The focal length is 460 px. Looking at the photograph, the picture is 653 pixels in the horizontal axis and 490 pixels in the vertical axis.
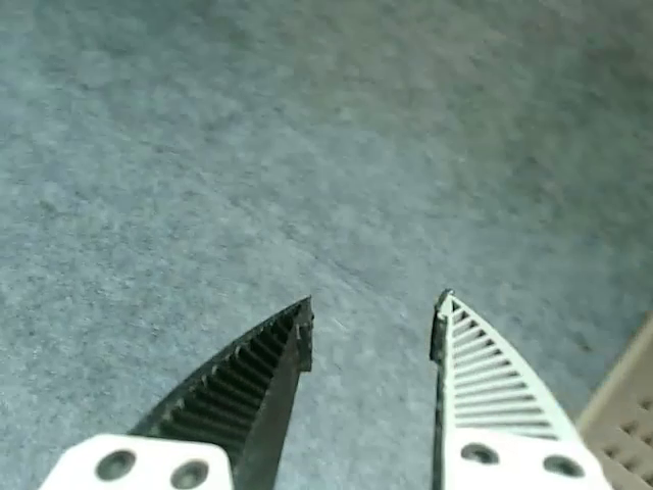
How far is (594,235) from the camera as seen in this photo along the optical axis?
0.903ft

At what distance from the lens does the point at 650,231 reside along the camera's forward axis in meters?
0.276

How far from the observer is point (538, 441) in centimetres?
7.6

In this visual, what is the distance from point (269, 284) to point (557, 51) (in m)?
0.223

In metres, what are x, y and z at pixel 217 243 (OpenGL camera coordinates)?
(-0.064, 0.001, -0.274)

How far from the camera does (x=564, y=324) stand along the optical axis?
0.896 feet

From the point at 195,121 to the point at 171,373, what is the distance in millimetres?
149

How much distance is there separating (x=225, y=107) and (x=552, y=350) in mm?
241

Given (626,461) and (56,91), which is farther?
(56,91)

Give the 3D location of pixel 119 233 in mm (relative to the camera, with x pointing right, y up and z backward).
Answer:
(-122, 7, -275)

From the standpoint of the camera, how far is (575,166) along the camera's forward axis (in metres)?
0.277

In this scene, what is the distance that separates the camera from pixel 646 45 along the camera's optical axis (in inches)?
11.02

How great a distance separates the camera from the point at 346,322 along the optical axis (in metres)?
0.273

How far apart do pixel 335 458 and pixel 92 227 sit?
0.197m

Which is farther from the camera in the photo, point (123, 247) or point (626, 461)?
point (123, 247)

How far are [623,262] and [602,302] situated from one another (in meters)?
0.027

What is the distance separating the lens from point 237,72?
278 mm

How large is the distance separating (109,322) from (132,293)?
21 millimetres

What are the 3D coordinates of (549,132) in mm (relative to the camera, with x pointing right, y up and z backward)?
(134, 68, -278)

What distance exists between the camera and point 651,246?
27.5cm
